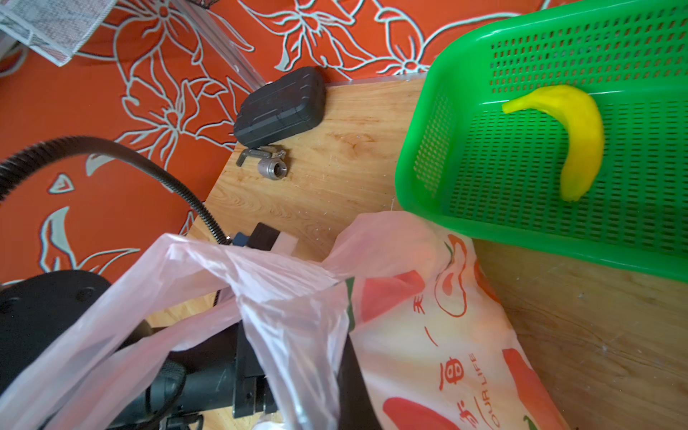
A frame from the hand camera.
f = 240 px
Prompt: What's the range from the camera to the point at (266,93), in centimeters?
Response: 62.1 cm

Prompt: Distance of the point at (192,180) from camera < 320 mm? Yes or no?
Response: no

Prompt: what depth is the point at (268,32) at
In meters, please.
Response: 0.585 m

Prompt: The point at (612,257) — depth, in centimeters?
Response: 17.3 cm

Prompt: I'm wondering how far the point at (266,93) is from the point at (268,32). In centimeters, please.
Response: 12.9 cm

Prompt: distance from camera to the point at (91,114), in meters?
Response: 0.531 m

